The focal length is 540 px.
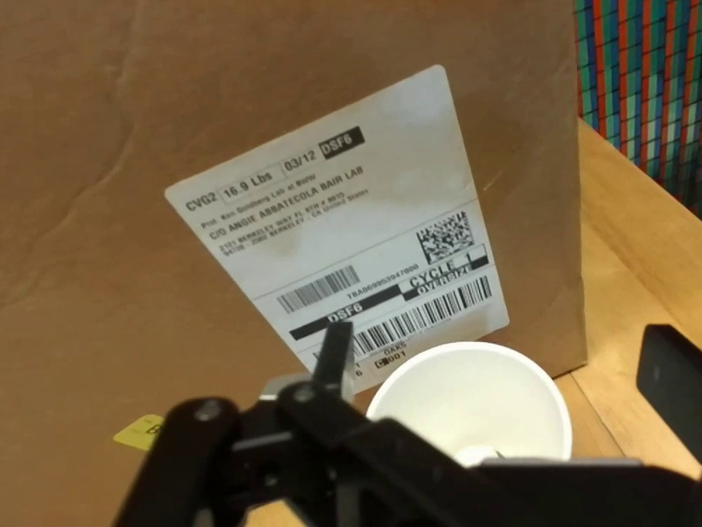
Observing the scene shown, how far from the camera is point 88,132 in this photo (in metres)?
0.161

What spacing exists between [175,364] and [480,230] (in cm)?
14.0

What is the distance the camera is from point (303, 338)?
0.241 metres

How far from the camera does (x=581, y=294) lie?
0.891 feet

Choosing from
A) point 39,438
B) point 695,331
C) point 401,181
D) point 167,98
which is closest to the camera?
point 167,98

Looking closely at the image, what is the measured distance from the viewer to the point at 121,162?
0.554 feet

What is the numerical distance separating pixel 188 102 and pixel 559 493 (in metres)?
0.139

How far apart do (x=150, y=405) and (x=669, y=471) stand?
8.47 inches

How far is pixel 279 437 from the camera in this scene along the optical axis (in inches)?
4.46

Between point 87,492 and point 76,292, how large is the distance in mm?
142

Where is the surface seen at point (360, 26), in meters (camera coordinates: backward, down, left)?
(-0.157, -0.069, -0.003)

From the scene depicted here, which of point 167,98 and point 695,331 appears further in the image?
point 695,331

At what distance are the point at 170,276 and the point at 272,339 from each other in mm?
55

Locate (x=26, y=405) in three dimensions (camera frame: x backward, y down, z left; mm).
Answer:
(-229, 57, 130)

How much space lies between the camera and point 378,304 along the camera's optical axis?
9.34 inches

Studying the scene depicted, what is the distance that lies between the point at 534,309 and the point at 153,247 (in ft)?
0.594

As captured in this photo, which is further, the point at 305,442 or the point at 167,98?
the point at 167,98

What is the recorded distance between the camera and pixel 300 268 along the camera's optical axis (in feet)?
0.699

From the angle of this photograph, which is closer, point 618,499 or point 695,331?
point 618,499

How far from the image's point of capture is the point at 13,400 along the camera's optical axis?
225 millimetres

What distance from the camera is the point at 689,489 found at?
8.6 centimetres

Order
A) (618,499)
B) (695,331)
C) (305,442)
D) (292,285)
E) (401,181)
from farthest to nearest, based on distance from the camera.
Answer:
(695,331)
(292,285)
(401,181)
(305,442)
(618,499)

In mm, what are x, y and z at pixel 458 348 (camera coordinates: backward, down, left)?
(-242, 39, -49)
